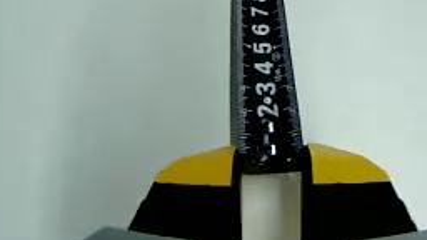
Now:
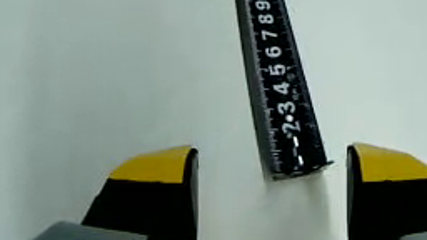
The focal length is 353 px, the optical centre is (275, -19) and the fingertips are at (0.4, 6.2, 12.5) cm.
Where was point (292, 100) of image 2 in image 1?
[274, 82]
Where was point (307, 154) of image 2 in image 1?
[281, 142]
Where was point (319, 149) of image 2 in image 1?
[296, 137]
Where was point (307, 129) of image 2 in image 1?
[286, 114]
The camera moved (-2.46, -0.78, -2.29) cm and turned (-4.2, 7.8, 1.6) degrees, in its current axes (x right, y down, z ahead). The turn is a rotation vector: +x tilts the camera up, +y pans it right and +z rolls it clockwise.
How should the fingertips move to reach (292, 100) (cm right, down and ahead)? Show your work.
Same point in image 1: (274, 82)
Lens distortion: small
Corrected for the turn = (274, 82) rotated by (4.2, -7.8, -1.6) degrees = (229, 56)
Parallax in x = 229 - 292 = -63 px
Pixels from centre = 229 - 275 = -46 px
Depth = (focal length × move right - pixels from centre × move ahead) / parallax = (353 × (-2.46) - (-46) × (-2.29)) / (-63) = (-868.38 - 105.34) / (-63) = -973.72 / (-63) = 15.5 cm
Right of the camera ≈ 0.8 cm
Down from the camera ≈ 5.4 cm
Offset = (right, down, depth) - fingertips = (0.8, 5.4, 15.5) - (0.4, 6.2, 12.5) = (0.4, -0.8, 3.0) cm
Between the fingers? no
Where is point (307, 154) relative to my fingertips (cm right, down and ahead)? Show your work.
Same point in image 1: (281, 142)
Lens distortion: noticeable, but triangulation still works here
Corrected for the turn = (281, 142) rotated by (4.2, -7.8, -1.6) degrees = (237, 113)
Parallax in x = 237 - 307 = -70 px
Pixels from centre = 237 - 275 = -38 px
Depth = (focal length × move right - pixels from centre × move ahead) / parallax = (353 × (-2.46) - (-38) × (-2.29)) / (-70) = (-868.38 - 87.02) / (-70) = -955.4 / (-70) = 13.6 cm
Right of the camera ≈ 1.3 cm
Down from the camera ≈ 7.3 cm
Offset = (right, down, depth) - fingertips = (1.3, 7.3, 13.6) - (0.4, 6.2, 12.5) = (0.9, 1.1, 1.1) cm
Between the fingers? maybe
